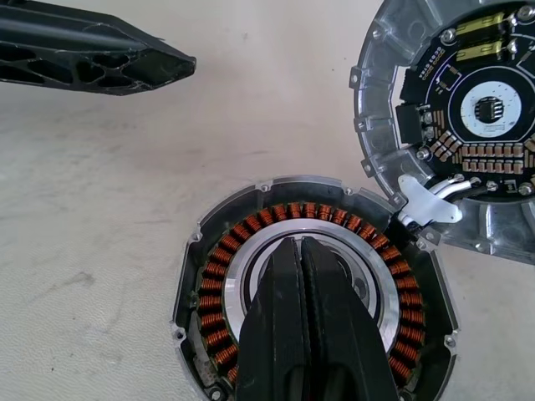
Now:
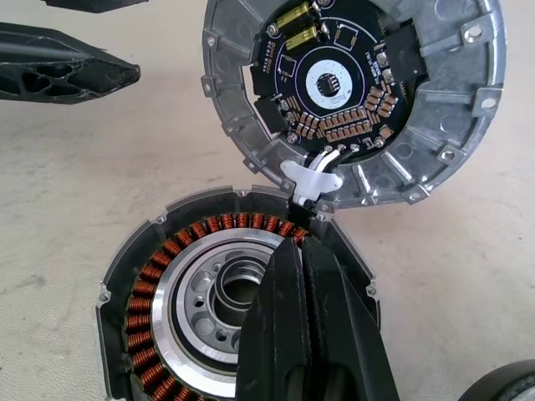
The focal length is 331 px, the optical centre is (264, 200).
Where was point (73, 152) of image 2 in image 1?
[118, 143]
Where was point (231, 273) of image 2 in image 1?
hidden
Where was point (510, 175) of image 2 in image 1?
out of view
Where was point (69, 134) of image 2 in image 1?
[113, 124]
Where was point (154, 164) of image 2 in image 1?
[200, 162]
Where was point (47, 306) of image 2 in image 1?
[96, 306]
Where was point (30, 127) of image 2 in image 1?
[73, 114]
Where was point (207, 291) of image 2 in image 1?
hidden
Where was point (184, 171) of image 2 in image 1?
[232, 171]
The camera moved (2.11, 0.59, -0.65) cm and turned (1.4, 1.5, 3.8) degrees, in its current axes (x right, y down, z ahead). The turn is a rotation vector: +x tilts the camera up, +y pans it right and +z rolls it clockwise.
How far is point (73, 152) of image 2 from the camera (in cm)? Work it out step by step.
In image 1: (118, 143)
Lens distortion: small
With the camera's turn undone = (118, 143) rotated by (-1.4, -1.5, -3.8) degrees = (105, 161)
Parallax in x = 105 - 73 = 32 px
Pixels from centre = 105 - 264 = -159 px
Depth = (focal length * move right - pixels from centre * move ahead) / parallax = (331 * 2.11 - (-159) * (-0.65)) / 32 = (698.41 - 103.35) / 32 = 595.06 / 32 = 18.6 cm
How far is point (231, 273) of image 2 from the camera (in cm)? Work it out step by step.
In image 1: hidden, so can't triangulate
Depth by eye: about 10.9 cm
